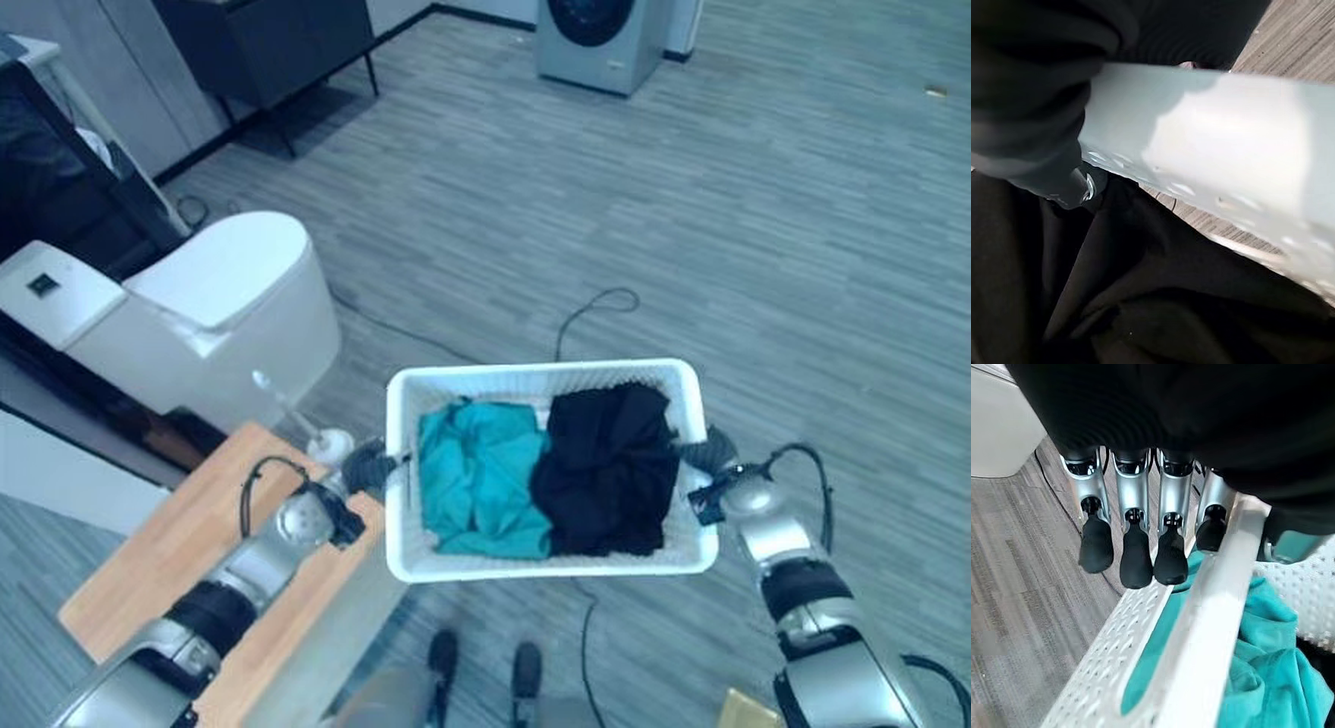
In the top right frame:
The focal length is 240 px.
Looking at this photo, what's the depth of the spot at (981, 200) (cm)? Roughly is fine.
11 centimetres, roughly.
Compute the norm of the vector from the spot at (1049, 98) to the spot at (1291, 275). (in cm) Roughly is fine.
Best guess: 9 centimetres.
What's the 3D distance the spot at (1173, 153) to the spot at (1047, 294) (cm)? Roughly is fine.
Around 9 centimetres, point to point.
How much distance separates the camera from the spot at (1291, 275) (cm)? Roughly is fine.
Around 8 centimetres.
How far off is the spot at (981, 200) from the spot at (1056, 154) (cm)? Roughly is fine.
The distance is about 6 centimetres.
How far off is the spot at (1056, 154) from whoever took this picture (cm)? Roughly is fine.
8 centimetres or so.
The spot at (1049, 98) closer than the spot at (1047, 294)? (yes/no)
yes
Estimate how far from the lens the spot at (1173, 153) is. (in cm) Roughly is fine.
About 7 centimetres from the camera.
